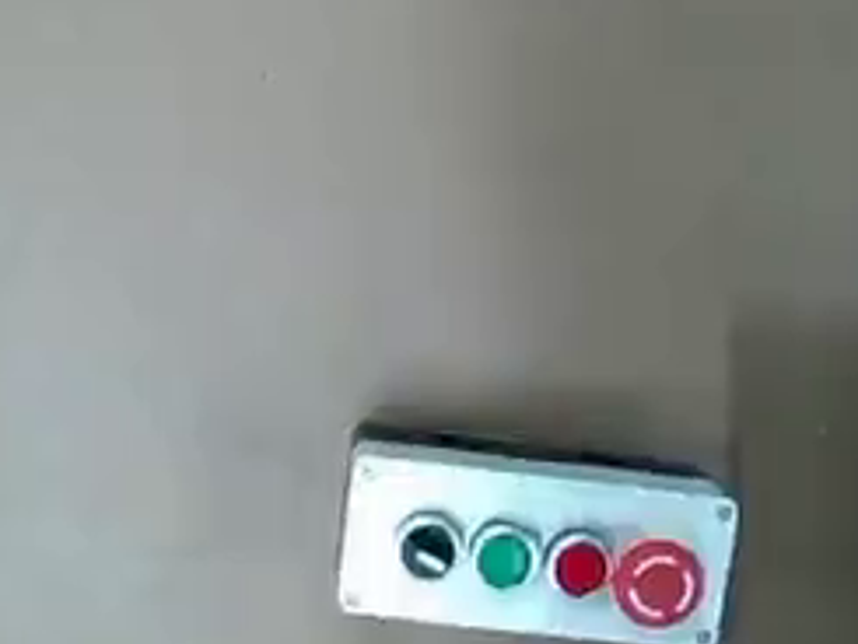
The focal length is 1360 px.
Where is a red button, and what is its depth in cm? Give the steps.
Pixel: (656, 582)
Opposite edges: (614, 584), (702, 584)
Span in the image = 702 − 614 = 88 px
Physical span ≈ 3.7 cm
Distance = focal length × physical span / span in the image = 1360 × 3.7 / 88 = 57.2 cm
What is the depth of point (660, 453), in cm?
66.0
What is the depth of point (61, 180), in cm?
63.8
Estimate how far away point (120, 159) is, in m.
0.64
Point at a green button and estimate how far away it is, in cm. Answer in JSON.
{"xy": [509, 554], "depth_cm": 58.5}
